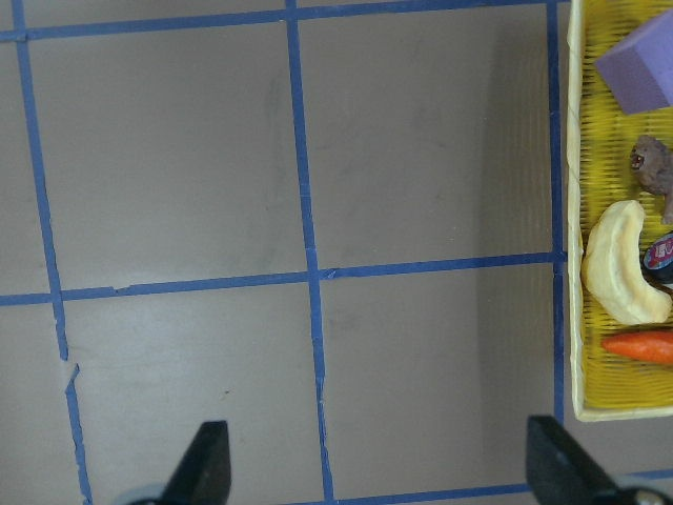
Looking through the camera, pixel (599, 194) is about 18.0 inches away.
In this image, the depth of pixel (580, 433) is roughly 19.7 inches.
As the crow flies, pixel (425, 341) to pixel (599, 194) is 8.5 inches.
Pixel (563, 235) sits 18.5 inches from the camera.
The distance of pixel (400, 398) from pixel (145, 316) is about 10.3 inches.
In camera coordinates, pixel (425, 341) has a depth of 19.0 inches.
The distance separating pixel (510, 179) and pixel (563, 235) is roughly 3.0 inches.
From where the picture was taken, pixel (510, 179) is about 18.2 inches away.
